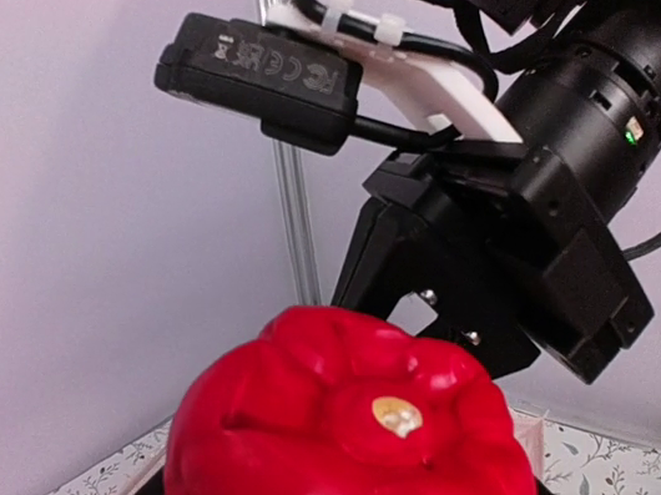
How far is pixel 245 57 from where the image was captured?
9.3 cm

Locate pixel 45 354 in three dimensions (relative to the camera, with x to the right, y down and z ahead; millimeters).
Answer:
(-351, 131, 433)

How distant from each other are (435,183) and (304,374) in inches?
2.79

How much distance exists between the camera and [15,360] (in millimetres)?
401

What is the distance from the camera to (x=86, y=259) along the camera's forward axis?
0.466 meters

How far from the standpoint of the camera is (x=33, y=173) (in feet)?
1.305

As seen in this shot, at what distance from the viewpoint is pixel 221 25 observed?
0.301 feet

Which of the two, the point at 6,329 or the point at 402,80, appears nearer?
the point at 402,80

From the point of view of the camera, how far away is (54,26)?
376 millimetres

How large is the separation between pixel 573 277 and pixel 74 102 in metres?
0.520

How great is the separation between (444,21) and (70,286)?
0.560m

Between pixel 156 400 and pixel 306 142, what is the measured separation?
0.581m

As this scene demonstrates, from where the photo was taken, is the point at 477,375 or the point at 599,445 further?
the point at 599,445

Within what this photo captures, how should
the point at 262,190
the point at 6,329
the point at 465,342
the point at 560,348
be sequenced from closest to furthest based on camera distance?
1. the point at 560,348
2. the point at 465,342
3. the point at 6,329
4. the point at 262,190

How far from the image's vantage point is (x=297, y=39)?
0.097 meters

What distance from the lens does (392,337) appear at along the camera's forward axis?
0.249 ft

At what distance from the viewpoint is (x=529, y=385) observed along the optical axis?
53.4cm

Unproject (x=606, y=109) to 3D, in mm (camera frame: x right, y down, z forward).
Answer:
(83, -42, 105)

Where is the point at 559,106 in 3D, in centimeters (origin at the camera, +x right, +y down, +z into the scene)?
(6.8, -4.2, 10.9)

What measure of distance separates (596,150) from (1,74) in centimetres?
52.5

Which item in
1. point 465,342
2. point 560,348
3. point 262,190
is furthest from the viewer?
point 262,190

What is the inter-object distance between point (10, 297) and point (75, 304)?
3.39 inches
